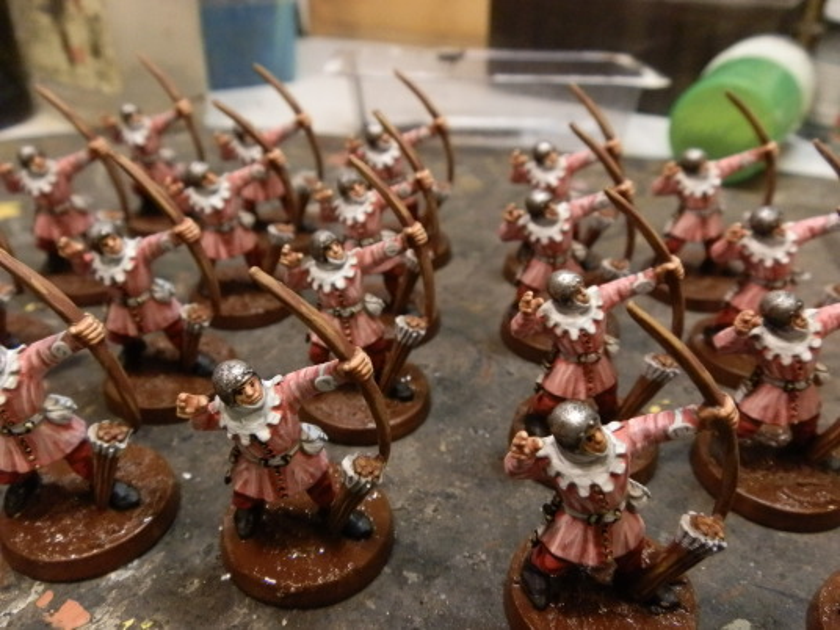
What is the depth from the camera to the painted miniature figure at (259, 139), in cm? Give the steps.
Opposite edges: (215, 101), (296, 225)
Real size across the view ≈ 3.6 cm
Apparent size = √((296 - 215)² + (225 - 101)²) = 148 px
Focal length ≈ 680 px
Distance = focal length · real size / apparent size = 680 · 3.6 / 148 = 16.5 cm
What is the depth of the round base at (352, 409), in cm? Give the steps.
Opposite edges: (303, 419), (426, 375)
Real size across the view ≈ 2.4 cm
Apparent size = √((426 - 303)² + (419 - 375)²) = 131 px
Distance = focal length · real size / apparent size = 680 · 2.4 / 131 = 12.5 cm
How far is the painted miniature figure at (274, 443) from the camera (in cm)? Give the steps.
Opposite edges: (361, 349), (240, 537)
Real size across the view ≈ 2.9 cm
Apparent size = √((361 - 240)² + (537 - 349)²) = 224 px
Distance = focal length · real size / apparent size = 680 · 2.9 / 224 = 8.8 cm
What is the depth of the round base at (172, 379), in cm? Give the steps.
Opposite edges: (120, 414), (208, 330)
Real size across the view ≈ 2.3 cm
Apparent size = √((208 - 120)² + (414 - 330)²) = 122 px
Distance = focal length · real size / apparent size = 680 · 2.3 / 122 = 12.8 cm
